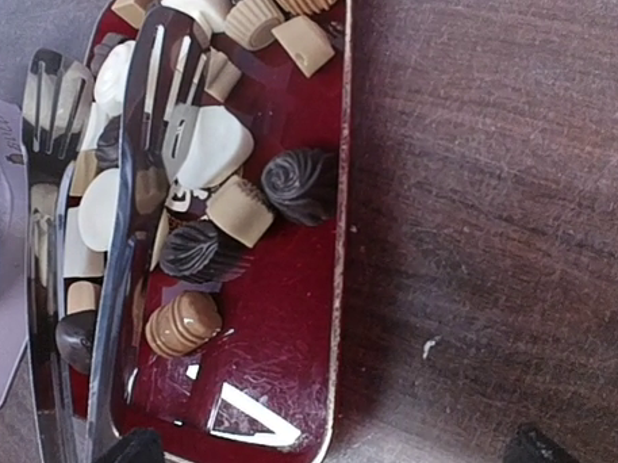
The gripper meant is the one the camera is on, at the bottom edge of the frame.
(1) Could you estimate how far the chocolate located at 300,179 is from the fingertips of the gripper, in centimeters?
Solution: 9.1
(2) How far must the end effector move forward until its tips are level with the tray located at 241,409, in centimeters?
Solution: 5.8
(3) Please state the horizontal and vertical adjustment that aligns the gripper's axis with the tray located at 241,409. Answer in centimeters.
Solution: left: 3.4, down: 5.0
